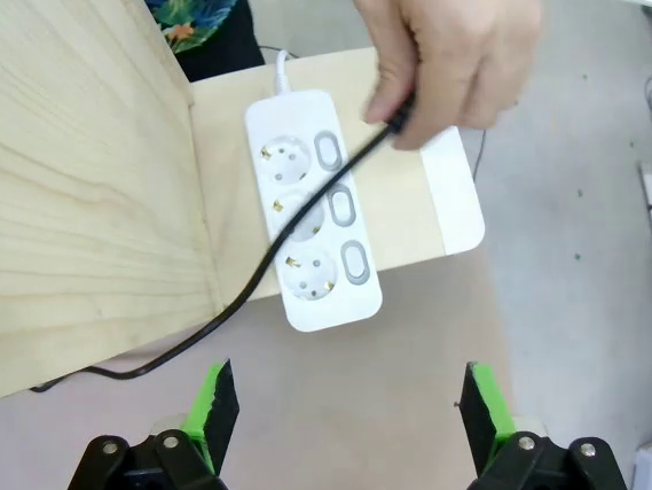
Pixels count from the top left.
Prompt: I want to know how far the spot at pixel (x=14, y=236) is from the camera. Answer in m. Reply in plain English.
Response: Around 0.08 meters.

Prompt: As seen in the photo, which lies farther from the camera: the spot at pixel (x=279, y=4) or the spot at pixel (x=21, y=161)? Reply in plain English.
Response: The spot at pixel (x=279, y=4), it's more distant.

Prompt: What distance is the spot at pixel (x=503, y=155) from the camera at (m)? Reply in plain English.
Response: 1.36 meters.

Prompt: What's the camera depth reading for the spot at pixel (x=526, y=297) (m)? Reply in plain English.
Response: It's 1.31 meters away.

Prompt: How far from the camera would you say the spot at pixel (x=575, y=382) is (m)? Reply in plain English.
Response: About 1.29 meters.

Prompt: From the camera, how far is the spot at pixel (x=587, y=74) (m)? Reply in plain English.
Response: It's 1.43 meters away.

